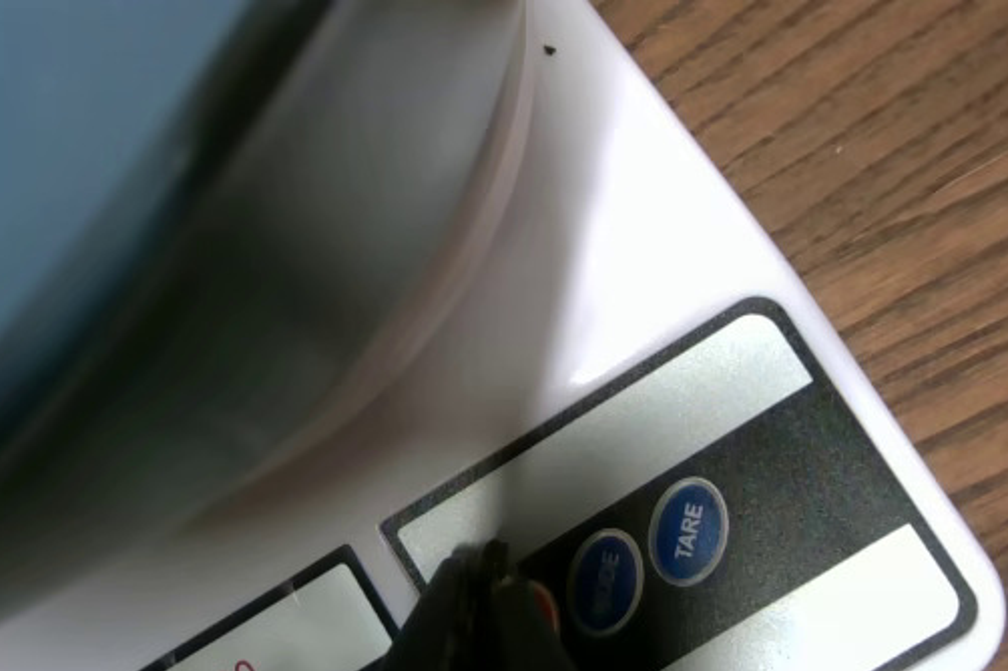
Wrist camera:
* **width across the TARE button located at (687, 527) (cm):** 1.1
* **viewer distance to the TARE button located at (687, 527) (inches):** 3.7
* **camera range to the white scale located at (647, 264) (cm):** 9.9
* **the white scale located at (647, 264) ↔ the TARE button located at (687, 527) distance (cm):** 3.9
